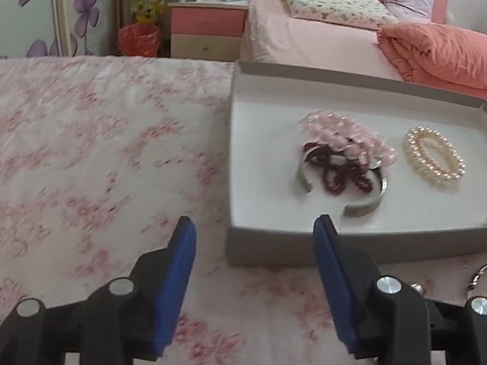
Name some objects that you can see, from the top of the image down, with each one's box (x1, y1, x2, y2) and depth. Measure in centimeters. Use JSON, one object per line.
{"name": "pink nightstand", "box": [169, 1, 248, 61], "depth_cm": 185.2}
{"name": "red trash bin", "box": [117, 23, 161, 57], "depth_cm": 171.9}
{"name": "pearl bracelet", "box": [403, 127, 466, 184], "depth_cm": 29.3}
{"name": "silver bangle", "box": [296, 152, 388, 217], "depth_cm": 21.4}

